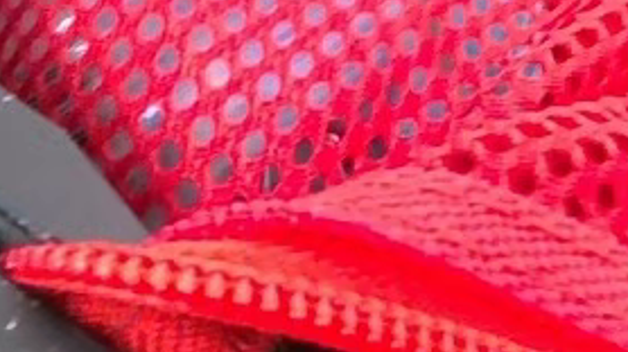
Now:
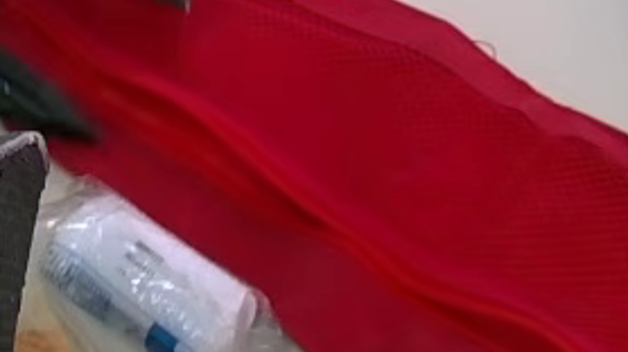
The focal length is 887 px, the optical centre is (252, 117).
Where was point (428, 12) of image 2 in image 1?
out of view
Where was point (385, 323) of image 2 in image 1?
out of view
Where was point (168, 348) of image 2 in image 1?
out of view
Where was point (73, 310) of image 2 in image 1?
out of view
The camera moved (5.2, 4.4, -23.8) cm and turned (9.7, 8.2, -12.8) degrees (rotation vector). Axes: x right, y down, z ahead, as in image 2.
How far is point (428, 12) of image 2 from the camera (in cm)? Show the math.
Same point in image 1: out of view, so can't triangulate
Estimated depth ≈ 38.9 cm
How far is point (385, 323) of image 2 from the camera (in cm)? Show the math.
Same point in image 1: out of view, so can't triangulate
Estimated depth ≈ 26.4 cm
